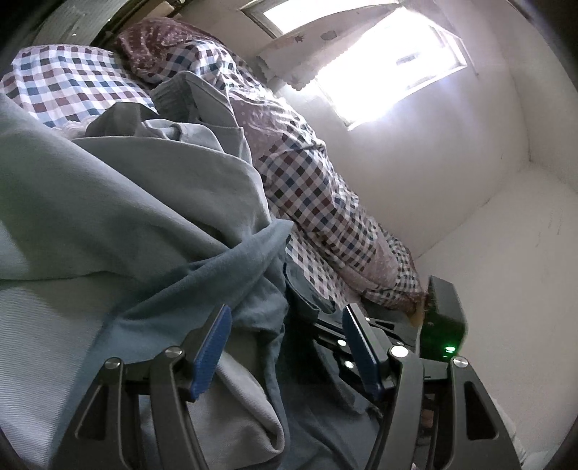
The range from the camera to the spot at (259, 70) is 0.790 meters.
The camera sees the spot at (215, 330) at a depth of 0.095 meters.
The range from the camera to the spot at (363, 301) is 1.172 meters.
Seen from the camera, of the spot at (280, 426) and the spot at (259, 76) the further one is the spot at (259, 76).
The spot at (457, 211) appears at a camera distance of 1.359 meters.
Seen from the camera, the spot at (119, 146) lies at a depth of 0.122 meters.
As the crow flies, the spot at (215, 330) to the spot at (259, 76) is 1.128 meters.
